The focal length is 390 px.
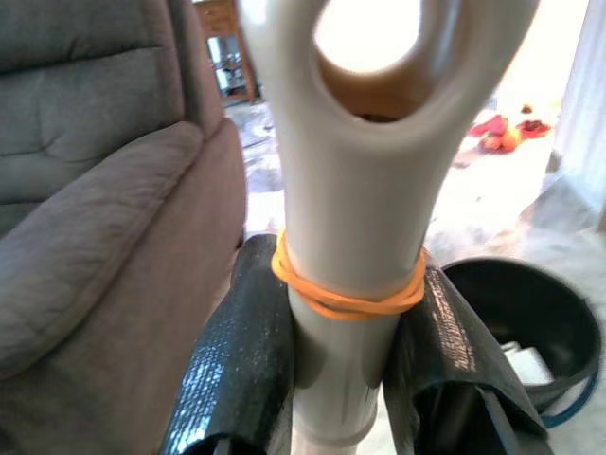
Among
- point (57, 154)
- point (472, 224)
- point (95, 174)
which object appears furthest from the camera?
point (472, 224)

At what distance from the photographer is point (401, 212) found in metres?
0.063

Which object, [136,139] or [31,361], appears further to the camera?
[136,139]

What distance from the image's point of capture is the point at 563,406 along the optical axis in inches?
25.43

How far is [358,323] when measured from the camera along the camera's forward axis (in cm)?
6.2

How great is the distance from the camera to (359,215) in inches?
2.44

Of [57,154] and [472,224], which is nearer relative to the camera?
[57,154]

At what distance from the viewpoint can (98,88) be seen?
2.860ft

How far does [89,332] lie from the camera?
54.4 centimetres

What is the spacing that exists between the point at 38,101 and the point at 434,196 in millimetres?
1100

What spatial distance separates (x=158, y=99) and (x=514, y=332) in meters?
0.945

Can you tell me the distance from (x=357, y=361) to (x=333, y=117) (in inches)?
1.68

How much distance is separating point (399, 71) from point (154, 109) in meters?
0.945

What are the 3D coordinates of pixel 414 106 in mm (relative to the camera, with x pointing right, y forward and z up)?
(18, 65, 20)

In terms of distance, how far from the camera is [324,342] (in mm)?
66

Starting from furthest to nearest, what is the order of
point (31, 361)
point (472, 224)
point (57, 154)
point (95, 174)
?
point (472, 224)
point (57, 154)
point (95, 174)
point (31, 361)

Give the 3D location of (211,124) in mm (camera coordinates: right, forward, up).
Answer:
(-259, 1052, 279)

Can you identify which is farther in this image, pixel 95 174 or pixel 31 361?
pixel 95 174

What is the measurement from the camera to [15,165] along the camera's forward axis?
95.7cm

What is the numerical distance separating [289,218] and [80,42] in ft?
3.337

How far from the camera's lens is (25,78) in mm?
903

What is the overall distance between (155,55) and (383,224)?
975 mm

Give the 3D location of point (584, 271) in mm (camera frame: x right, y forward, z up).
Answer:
(764, 1059, -122)
